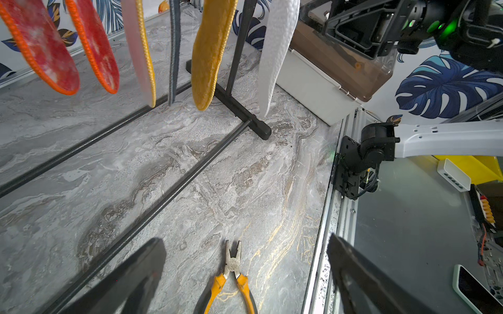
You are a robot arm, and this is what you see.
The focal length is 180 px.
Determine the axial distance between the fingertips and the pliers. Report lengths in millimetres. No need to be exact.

134

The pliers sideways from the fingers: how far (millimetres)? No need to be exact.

29 left

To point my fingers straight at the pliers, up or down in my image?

down

